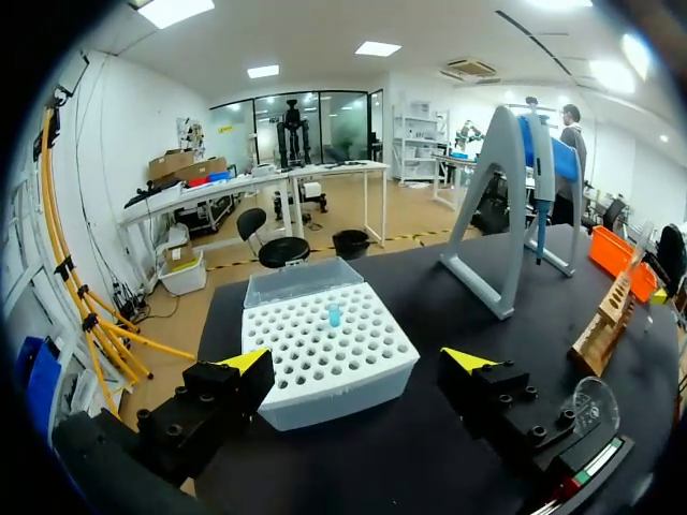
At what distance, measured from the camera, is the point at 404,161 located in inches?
163.28

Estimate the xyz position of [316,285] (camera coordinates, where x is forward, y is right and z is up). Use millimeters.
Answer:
(311, -53, -24)

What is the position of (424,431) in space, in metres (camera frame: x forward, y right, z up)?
(0.155, 0.061, -0.143)

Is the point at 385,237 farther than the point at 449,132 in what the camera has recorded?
No

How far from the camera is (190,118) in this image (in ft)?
8.934

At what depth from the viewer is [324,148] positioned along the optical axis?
200.54 inches

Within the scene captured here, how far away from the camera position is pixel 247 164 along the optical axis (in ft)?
15.594

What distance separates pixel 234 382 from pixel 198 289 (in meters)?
1.898

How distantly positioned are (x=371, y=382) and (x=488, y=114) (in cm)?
656.1

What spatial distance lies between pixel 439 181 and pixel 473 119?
6.632 ft

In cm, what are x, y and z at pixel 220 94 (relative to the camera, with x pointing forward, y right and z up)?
(343.1, -312.6, 405.7)

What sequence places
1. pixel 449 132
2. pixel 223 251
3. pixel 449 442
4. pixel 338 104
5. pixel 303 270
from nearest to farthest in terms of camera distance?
pixel 449 442 < pixel 303 270 < pixel 223 251 < pixel 449 132 < pixel 338 104

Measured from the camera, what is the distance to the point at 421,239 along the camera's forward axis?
7.239 ft

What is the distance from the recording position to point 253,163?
478.4 cm

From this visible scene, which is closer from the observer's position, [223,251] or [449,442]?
[449,442]

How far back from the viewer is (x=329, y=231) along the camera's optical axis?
2450mm

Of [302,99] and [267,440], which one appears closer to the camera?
[267,440]

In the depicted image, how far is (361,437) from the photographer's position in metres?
0.155

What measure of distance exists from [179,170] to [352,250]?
7.934ft

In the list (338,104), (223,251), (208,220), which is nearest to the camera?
(223,251)

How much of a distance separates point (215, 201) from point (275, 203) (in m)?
0.848

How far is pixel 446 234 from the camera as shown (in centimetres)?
232.3

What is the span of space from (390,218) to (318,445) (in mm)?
2723
